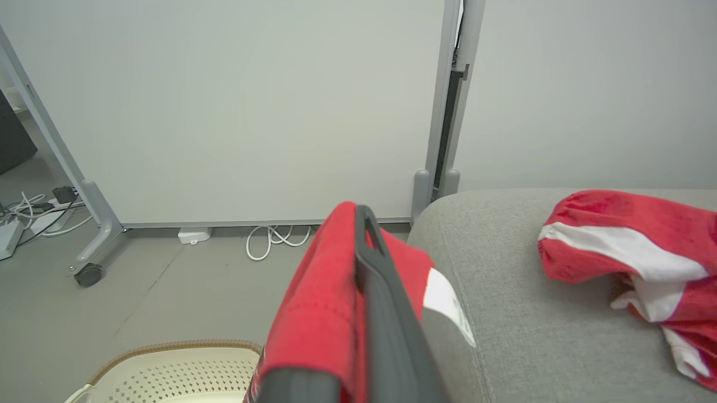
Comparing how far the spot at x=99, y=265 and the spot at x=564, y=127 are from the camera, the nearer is the spot at x=564, y=127.
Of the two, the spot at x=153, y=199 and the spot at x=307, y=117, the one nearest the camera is the spot at x=307, y=117.
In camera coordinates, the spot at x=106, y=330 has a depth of 0.62m.
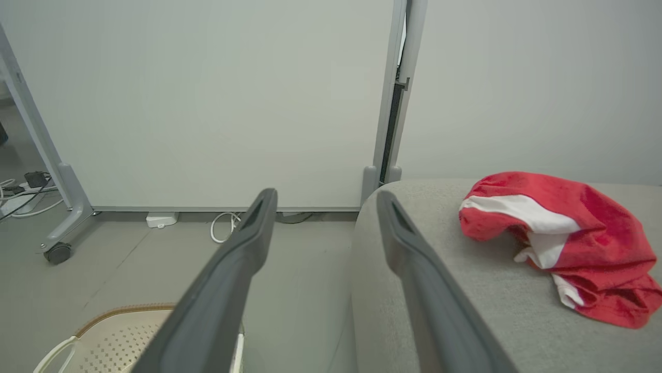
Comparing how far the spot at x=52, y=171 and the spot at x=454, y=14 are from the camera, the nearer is the spot at x=454, y=14.
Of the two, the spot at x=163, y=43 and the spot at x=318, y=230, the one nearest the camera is the spot at x=163, y=43.
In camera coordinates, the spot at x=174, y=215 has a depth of 0.87m.
